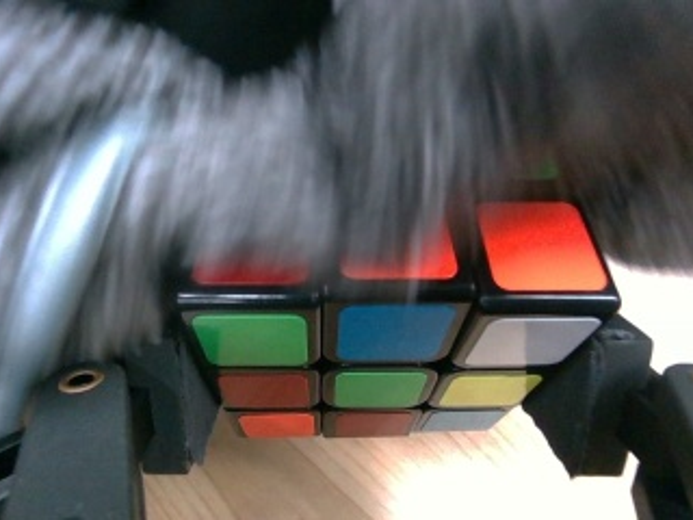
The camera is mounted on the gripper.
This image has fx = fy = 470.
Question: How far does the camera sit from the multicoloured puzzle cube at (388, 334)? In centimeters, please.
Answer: 7.4 centimeters

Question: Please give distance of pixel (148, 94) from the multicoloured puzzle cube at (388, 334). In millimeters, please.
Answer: 57 millimeters

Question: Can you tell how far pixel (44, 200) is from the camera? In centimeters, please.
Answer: 7.6 centimeters

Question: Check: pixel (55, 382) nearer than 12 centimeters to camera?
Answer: yes

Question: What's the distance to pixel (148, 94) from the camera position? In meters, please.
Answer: 0.078 meters

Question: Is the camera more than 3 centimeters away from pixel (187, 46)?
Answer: yes

